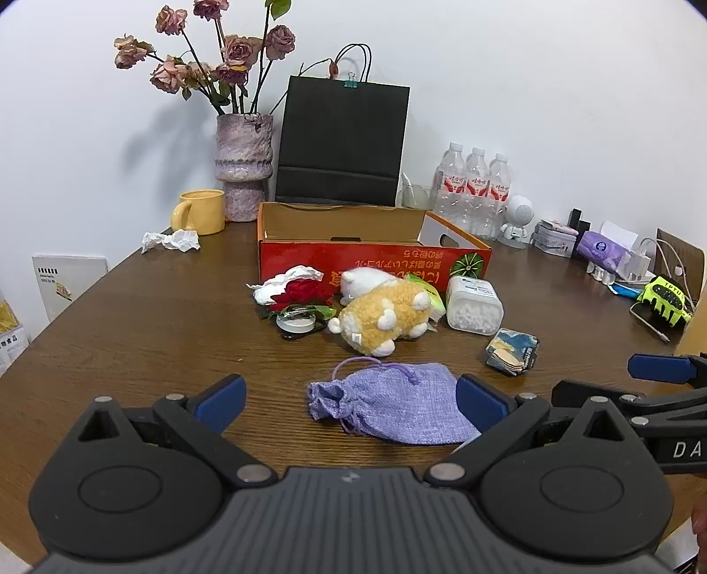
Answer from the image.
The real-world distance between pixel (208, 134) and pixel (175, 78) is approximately 27 cm.
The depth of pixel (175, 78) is 44 cm.
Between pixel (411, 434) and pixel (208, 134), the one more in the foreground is pixel (411, 434).
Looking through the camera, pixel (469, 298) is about 38 cm away.
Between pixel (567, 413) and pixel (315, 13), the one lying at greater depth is pixel (315, 13).
